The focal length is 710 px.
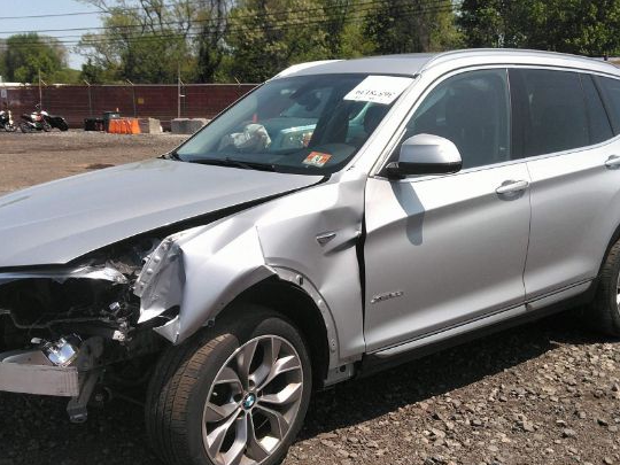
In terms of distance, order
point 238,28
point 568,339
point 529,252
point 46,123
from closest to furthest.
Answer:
point 529,252 → point 568,339 → point 46,123 → point 238,28

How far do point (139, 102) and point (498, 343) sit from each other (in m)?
35.7

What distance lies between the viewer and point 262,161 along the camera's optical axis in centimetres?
377

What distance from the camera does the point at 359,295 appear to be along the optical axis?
3.34 meters

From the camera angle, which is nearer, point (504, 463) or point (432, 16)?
point (504, 463)

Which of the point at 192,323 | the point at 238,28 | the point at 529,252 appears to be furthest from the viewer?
the point at 238,28

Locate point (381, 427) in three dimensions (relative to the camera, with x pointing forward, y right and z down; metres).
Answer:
(3.72, 0.38, 1.03)

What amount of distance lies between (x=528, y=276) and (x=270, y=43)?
221 feet

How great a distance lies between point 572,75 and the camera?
4.69 metres

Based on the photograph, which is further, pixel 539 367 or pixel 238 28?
pixel 238 28

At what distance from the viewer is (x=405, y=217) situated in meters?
3.48

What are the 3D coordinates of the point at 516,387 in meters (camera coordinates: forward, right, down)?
(4.22, 1.23, 0.92)

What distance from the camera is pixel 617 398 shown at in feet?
13.4

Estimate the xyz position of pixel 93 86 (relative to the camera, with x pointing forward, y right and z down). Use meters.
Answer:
(39.16, -11.95, -8.04)

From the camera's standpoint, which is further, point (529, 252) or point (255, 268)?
point (529, 252)

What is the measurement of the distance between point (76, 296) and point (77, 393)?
0.38m

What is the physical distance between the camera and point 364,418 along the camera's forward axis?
3.82m

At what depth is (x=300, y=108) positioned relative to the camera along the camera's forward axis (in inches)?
162

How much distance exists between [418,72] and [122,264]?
194 centimetres

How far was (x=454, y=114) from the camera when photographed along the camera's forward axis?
3920mm

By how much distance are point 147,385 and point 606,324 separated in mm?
3208

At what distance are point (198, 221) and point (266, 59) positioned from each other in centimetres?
6822

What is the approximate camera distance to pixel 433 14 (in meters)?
71.1
